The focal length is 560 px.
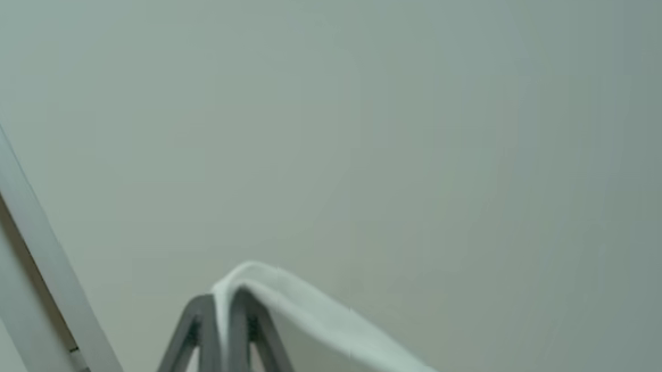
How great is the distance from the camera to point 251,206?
46.8cm

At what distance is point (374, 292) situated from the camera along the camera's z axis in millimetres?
471

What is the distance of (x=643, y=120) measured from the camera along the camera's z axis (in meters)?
0.48

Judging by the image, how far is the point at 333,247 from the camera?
0.47m

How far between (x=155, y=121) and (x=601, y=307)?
1.252 ft

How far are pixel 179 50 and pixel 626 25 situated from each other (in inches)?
13.19

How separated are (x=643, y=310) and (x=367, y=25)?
303mm

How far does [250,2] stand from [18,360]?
0.37 metres

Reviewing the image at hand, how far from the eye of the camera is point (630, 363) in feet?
1.56

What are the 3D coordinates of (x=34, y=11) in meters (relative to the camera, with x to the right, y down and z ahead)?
(-0.246, -0.149, 0.452)

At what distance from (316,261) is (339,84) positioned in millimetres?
142

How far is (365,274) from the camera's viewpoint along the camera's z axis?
0.47 m

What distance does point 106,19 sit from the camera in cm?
45.6

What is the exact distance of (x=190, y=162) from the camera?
0.47m

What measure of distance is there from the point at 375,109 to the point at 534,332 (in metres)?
0.21

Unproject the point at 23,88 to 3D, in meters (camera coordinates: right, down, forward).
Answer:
(-0.260, -0.087, 0.451)

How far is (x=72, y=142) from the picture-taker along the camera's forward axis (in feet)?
1.49

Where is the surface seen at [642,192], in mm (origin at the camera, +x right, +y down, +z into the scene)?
(228, 8, 480)
